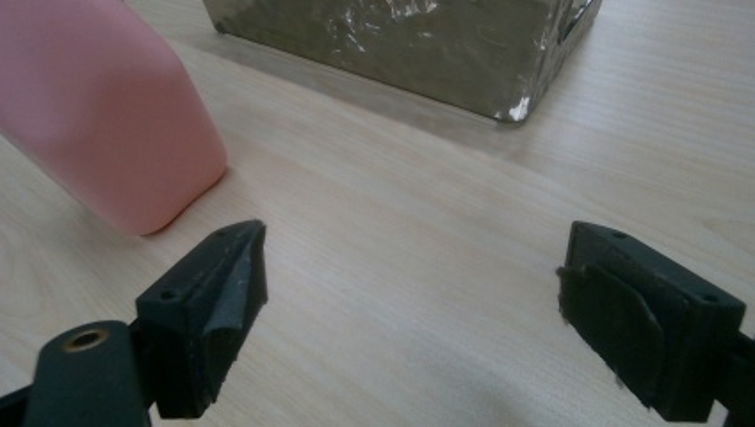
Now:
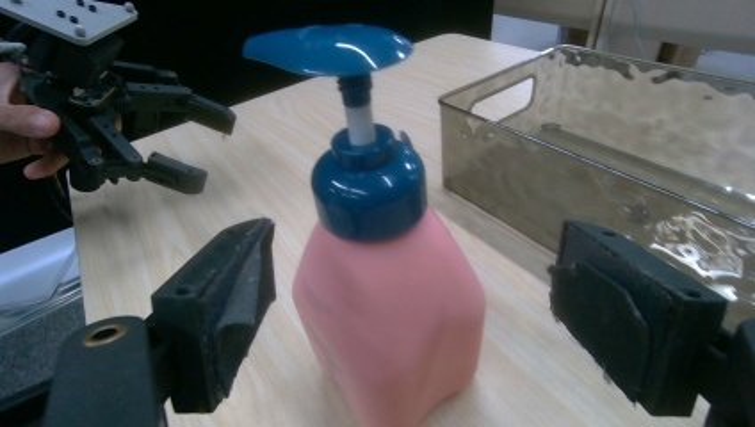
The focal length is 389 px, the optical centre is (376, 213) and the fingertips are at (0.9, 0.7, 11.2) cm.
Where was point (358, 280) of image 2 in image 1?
out of view
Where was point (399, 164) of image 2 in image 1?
out of view
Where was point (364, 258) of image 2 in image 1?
out of view
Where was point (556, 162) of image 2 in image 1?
out of view
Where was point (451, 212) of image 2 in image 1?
[222, 51]
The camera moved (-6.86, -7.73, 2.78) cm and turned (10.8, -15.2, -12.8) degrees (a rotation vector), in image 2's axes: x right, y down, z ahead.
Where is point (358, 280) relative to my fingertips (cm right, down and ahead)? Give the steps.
Same point in image 1: out of view, so can't triangulate
Estimated depth ≈ 12.7 cm
Right of the camera = (x − centre x) × depth / focal length = (358 − 376) × 12.7 / 389 = -0.6 cm
Down from the camera = (y − centre y) × depth / focal length = (280 − 213) × 12.7 / 389 = 2.2 cm
From the fingertips = (right, down, depth) − fingertips = (-0.6, 2.2, 12.7) − (0.9, 0.7, 11.2) = (-1.5, 1.5, 1.5) cm
Between the fingers? no
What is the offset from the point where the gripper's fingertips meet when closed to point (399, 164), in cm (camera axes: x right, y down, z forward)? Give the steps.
Same point in image 1: out of view, so can't triangulate
Estimated depth ≈ 11.9 cm
Right of the camera = (x − centre x) × depth / focal length = (399 − 376) × 11.9 / 389 = 0.7 cm
Down from the camera = (y − centre y) × depth / focal length = (164 − 213) × 11.9 / 389 = -1.5 cm
From the fingertips = (right, down, depth) − fingertips = (0.7, -1.5, 11.9) − (0.9, 0.7, 11.2) = (-0.2, -2.2, 0.7) cm
Between the fingers? no
